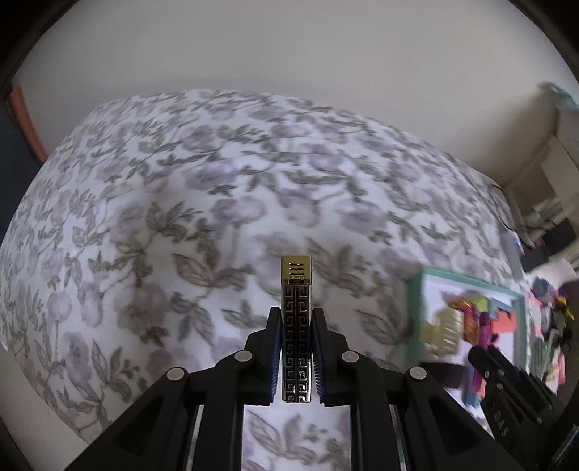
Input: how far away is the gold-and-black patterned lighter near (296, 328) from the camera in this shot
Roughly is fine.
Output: Somewhere near 111 mm.
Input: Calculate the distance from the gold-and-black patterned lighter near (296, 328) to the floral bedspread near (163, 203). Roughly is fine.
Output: Somewhere around 242 mm.
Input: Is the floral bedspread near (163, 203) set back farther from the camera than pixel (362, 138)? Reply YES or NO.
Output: NO
